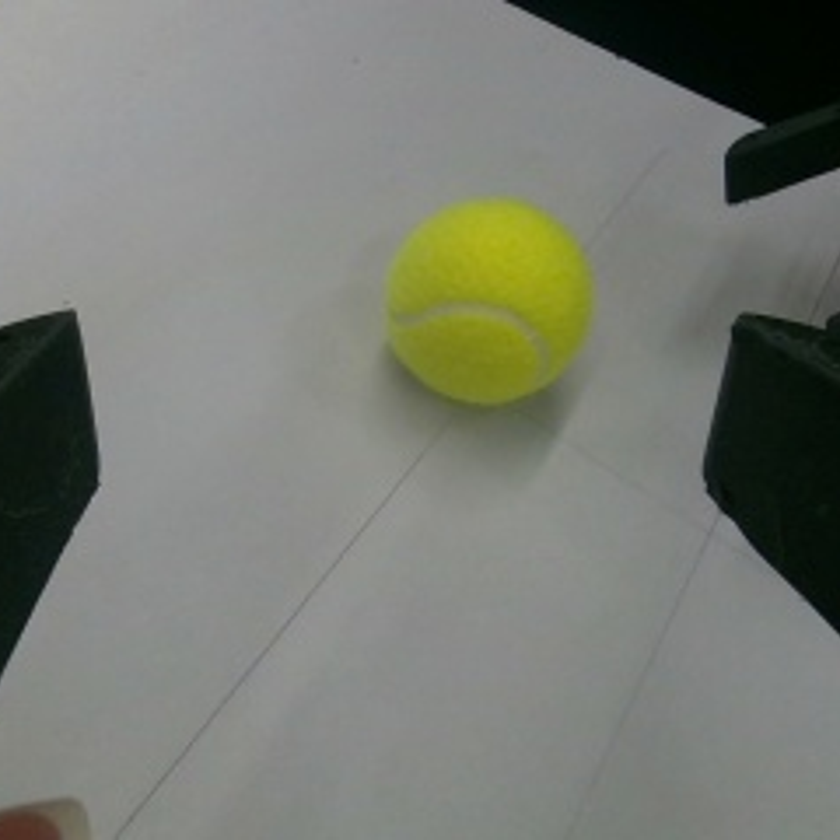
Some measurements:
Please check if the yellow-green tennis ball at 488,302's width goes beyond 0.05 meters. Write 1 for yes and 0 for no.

1

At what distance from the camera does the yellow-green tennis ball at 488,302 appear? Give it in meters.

0.221

